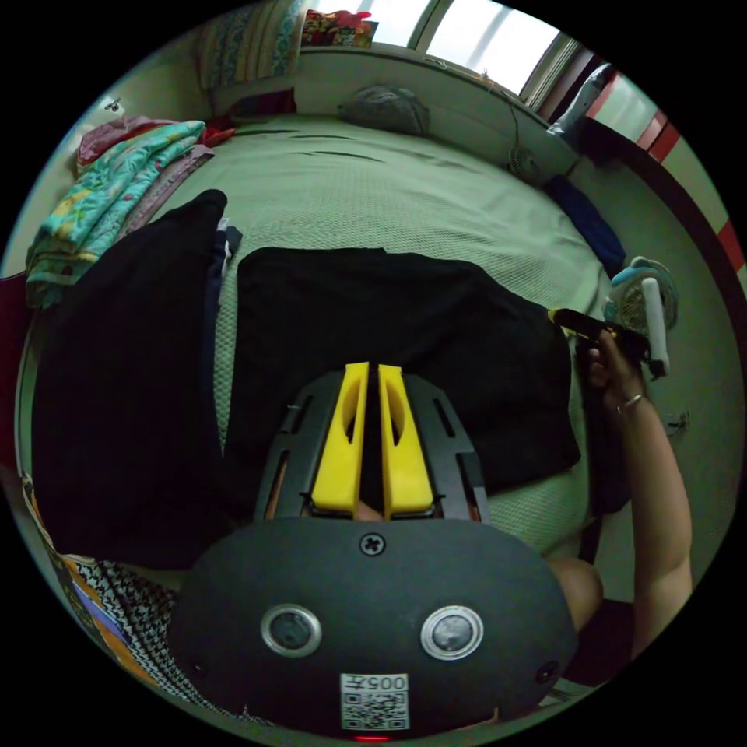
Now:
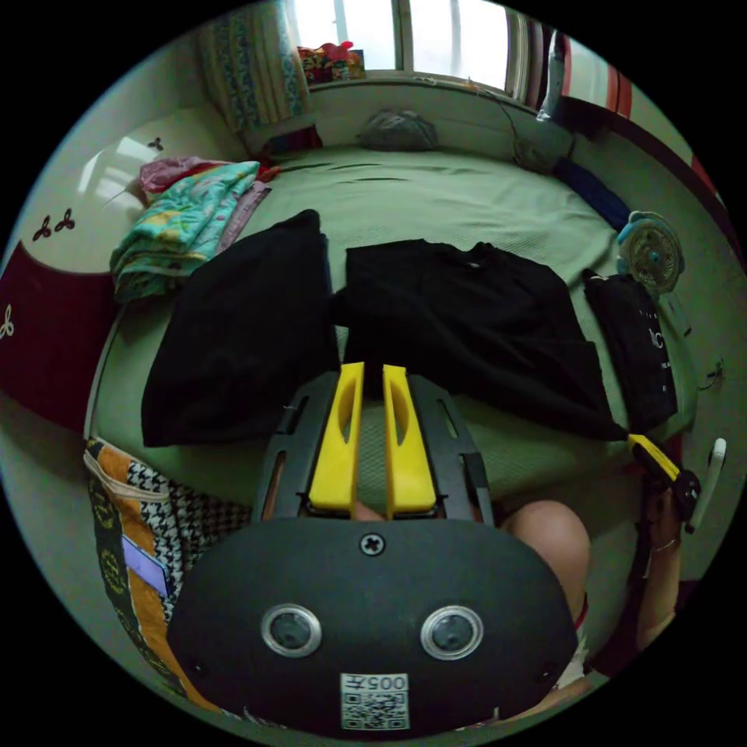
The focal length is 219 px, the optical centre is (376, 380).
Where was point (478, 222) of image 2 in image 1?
[462, 232]
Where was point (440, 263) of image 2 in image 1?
[404, 295]
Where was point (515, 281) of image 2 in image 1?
[505, 334]
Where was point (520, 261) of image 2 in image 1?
[510, 294]
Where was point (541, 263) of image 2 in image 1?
[534, 301]
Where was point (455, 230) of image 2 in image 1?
[433, 239]
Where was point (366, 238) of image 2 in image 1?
[298, 236]
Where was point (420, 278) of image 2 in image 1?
[368, 320]
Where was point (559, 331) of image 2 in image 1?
[544, 407]
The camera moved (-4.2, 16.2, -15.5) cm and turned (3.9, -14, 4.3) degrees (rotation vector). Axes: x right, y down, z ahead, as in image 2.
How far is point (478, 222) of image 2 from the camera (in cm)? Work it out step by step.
Same point in image 1: (462, 232)
Lens distortion: too large to triangulate
Estimated depth ≈ 55.3 cm
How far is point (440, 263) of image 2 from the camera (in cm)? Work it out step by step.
Same point in image 1: (404, 295)
Lens distortion: too large to triangulate
Estimated depth ≈ 45.9 cm
